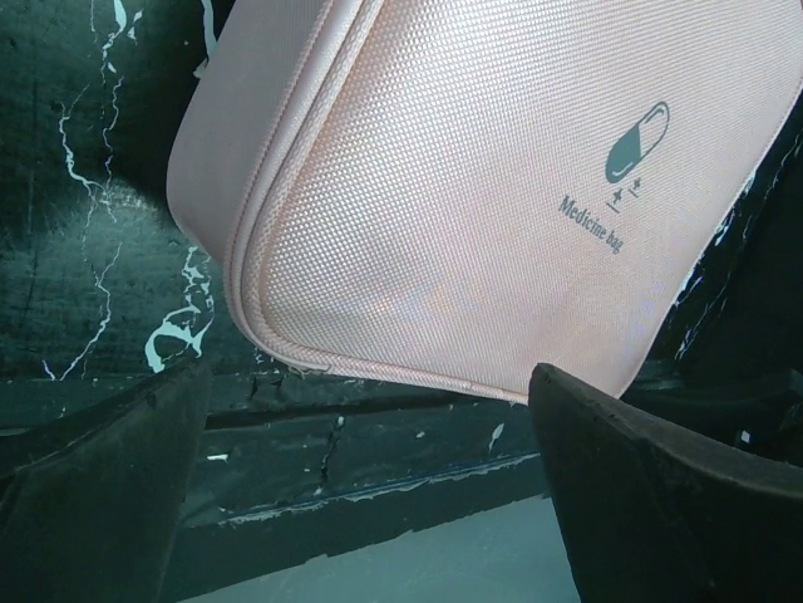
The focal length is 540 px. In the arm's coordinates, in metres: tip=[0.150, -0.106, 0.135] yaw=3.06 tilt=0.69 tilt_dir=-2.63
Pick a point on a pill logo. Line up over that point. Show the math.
Pill logo: at (645, 135)
Where the gripper would land: (326, 336)
Offset right in the image ≈ 0.137 m
Offset up in the image ≈ 0.045 m
Image right, in the arm's axes = (cos(yaw), sin(yaw)) = (cos(3.06), sin(3.06)) = (-0.997, 0.082)
Image up, in the arm's axes = (-sin(yaw), cos(yaw)) = (-0.082, -0.997)
Move = offset right * image right + offset up * image up = 0.137 * (-0.997, 0.082) + 0.045 * (-0.082, -0.997) = (-0.140, -0.034) m
New position = tip + move = (0.150, -0.106) + (-0.140, -0.034) = (0.010, -0.140) m
Distance to move = sqrt((-0.140)^2 + (-0.034)^2) = 0.144 m
Lined up already (within 0.02 m)? 0.144 >= 0.02, so no
